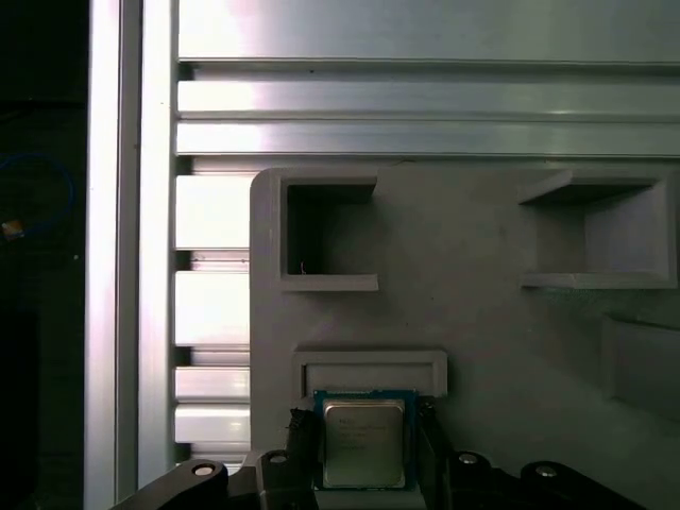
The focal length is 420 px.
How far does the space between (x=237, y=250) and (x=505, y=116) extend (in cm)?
12.7

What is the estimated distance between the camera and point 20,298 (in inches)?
39.85

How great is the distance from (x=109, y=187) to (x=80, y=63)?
43.59 inches

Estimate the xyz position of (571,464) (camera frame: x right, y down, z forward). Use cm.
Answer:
(9.3, 8.3, 16.8)

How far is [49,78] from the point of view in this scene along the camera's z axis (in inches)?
40.29

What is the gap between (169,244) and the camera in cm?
17.5

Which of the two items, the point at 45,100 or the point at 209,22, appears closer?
the point at 209,22

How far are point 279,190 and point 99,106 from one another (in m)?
0.103

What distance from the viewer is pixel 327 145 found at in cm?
17.6

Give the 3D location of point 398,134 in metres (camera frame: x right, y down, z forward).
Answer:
(0.025, -0.053, 0.176)

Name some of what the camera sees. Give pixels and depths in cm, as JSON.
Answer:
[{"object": "cpu", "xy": [363, 438], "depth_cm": 15.1}]

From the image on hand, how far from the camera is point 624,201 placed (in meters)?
0.145

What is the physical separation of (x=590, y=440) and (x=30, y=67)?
4.374 ft

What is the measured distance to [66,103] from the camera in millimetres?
1024

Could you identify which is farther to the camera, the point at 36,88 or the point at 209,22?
the point at 36,88

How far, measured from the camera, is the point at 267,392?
0.167 metres

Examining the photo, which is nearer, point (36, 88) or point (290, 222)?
point (290, 222)

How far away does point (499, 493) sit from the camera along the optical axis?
0.094 meters
